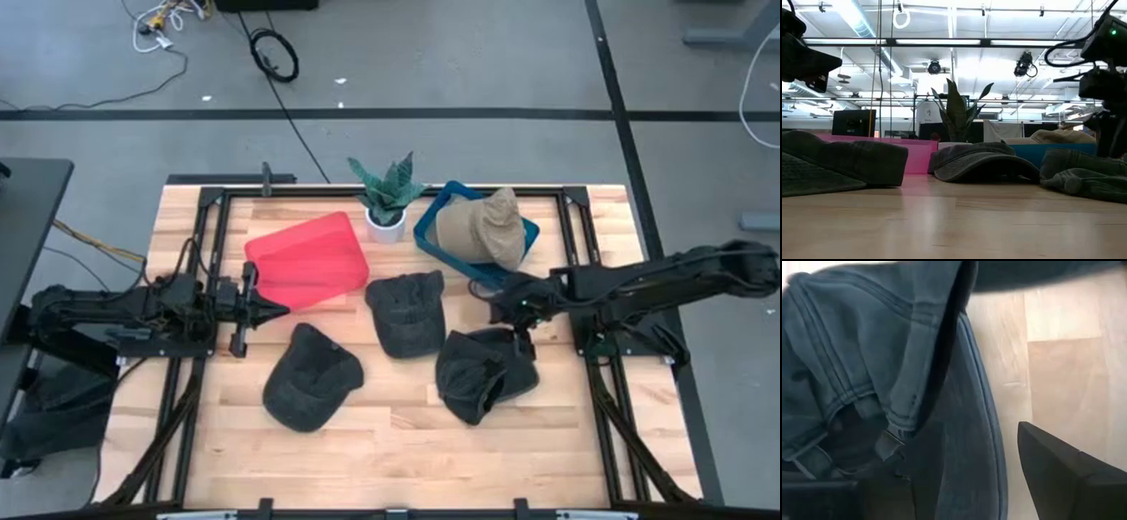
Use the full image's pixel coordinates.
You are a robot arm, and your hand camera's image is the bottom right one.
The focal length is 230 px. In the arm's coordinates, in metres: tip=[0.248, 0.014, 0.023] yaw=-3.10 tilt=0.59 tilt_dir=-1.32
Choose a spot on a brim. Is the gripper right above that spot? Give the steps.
Brim: at (974, 441)
Where the gripper would land: (983, 432)
Error right in the image ~ -0.005 m
Error up in the image ~ -0.005 m
Image right, in the arm's axes = (cos(yaw), sin(yaw)) = (cos(-3.10), sin(-3.10)) = (-0.999, -0.042)
Image up, in the arm's axes = (-sin(yaw), cos(yaw)) = (0.042, -0.999)
Move = error right * image right + error up * image up = -0.005 * (-0.999, -0.042) + (-0.005) * (0.042, -0.999) = (0.005, 0.005) m
Goal = tip + move = (0.248, 0.014) + (0.005, 0.005) = (0.253, 0.019) m
Length of the move = sqrt(0.005**2 + 0.005**2) = 0.007 m
Lined up (within 0.02 m)? 0.007 < 0.02, so yes
